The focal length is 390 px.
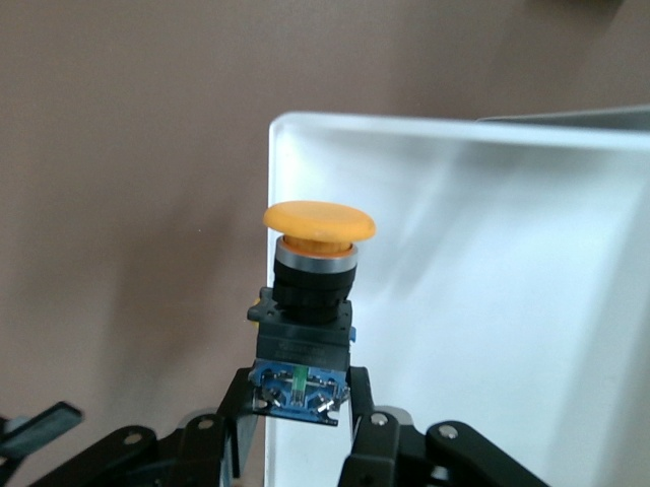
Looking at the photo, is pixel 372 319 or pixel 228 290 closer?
pixel 372 319

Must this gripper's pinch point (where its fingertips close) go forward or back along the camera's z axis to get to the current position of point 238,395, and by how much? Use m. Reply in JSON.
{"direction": "back", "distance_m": 0.027}

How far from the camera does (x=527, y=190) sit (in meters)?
0.186

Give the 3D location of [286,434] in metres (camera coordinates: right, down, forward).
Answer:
(-0.030, 0.138, 0.285)

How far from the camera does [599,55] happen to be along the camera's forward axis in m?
0.359

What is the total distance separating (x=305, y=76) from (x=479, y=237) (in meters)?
0.251

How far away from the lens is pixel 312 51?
1.189ft

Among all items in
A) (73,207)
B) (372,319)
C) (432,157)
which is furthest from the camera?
(73,207)

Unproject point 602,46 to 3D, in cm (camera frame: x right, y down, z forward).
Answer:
(25.2, -18.2, 35.6)

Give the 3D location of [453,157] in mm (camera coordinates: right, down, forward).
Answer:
(58, -41, 182)

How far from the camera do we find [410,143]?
0.612ft

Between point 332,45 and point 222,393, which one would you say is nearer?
point 332,45

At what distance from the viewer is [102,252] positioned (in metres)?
0.429

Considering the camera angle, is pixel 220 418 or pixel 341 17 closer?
pixel 220 418

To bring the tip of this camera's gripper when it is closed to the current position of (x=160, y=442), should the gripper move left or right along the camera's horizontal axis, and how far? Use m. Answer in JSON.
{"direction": "left", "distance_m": 0.038}

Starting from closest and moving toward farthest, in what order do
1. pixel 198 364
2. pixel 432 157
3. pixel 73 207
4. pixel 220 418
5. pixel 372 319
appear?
pixel 220 418 < pixel 432 157 < pixel 372 319 < pixel 73 207 < pixel 198 364

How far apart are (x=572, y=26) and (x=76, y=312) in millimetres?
593

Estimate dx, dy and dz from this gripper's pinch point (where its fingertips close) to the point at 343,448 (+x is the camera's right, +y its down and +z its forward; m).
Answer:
(0.023, 0.090, 0.123)

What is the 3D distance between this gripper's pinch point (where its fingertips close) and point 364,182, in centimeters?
10.3

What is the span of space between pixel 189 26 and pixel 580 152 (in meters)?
0.345

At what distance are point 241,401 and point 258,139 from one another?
0.997ft

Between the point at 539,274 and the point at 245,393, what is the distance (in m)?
0.157

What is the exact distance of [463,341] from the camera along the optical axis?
8.73 inches

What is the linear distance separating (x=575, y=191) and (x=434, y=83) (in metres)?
0.226

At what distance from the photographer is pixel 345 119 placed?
188 millimetres

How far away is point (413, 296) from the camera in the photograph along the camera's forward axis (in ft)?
0.721

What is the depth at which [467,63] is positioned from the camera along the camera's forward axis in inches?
14.26
